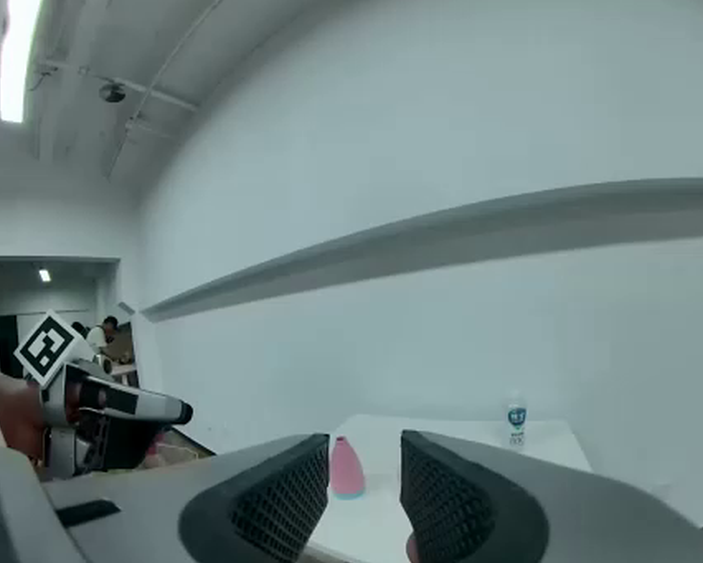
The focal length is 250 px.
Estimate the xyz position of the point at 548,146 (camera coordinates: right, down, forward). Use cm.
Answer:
(58.9, -43.4, 59.9)

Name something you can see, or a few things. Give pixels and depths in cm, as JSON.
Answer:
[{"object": "container", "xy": [345, 469], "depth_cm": 47.9}]

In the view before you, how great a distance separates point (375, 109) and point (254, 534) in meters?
1.178

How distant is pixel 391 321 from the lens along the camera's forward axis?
100.8 centimetres

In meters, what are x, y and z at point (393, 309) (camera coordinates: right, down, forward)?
(0.173, 0.114, 1.007)

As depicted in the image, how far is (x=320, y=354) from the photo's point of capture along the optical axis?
3.942 ft

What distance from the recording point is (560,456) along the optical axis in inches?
17.25

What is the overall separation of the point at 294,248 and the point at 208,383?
157.1 cm

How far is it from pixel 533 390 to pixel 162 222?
9.924 ft

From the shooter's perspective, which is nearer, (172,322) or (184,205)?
(184,205)

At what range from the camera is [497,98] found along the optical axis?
68.4cm

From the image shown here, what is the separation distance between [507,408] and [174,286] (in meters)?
2.358

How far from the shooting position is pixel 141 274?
2.540 m

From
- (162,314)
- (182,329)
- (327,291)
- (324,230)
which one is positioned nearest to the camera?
(324,230)

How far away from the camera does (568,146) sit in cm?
56.6

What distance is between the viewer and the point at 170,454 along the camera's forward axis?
1976 mm

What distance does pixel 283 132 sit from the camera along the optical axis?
1208 mm

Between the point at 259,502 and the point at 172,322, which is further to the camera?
the point at 172,322
